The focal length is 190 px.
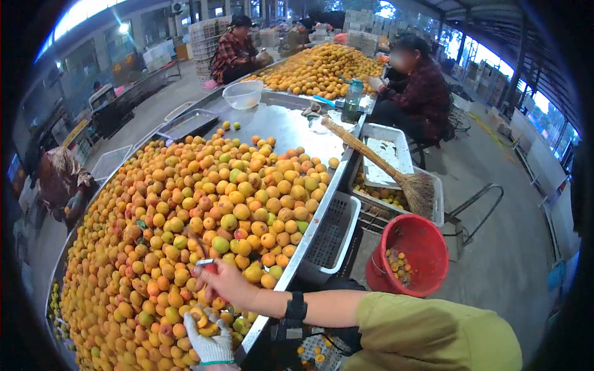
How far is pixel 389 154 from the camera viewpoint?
954 millimetres

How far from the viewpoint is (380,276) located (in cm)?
62.9

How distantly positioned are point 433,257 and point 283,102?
1.16 meters

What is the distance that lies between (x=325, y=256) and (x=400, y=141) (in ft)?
2.43

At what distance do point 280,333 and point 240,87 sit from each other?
4.193ft

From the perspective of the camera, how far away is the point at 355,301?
0.921ft

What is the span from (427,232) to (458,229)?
0.65 metres

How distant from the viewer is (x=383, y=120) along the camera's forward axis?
1.08 m

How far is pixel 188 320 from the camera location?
0.868 feet

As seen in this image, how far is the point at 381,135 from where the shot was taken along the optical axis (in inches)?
38.52

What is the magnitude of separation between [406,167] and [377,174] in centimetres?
16.0

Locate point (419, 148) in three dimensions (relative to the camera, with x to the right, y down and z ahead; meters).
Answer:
(0.953, -0.309, 1.218)

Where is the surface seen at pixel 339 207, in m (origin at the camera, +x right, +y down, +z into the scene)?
(0.194, 0.086, 0.847)

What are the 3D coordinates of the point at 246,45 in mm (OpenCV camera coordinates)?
(-517, -1492, 1514)

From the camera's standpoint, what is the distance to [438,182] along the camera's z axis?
0.83 m

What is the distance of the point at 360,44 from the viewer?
226.0 cm

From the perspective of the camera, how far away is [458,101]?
127.5cm
